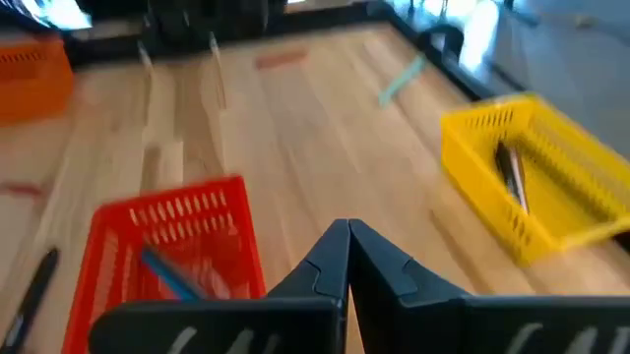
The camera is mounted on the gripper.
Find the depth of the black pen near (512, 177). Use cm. Approx. 31.5 centimeters
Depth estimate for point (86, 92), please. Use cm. Approx. 45.0 centimeters
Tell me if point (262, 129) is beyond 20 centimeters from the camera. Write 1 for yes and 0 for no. 1
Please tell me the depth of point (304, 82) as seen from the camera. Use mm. Approx. 457 millimeters
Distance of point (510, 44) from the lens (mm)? Approx. 2314 millimeters
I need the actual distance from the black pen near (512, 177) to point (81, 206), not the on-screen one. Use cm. Approx. 43.0 centimeters
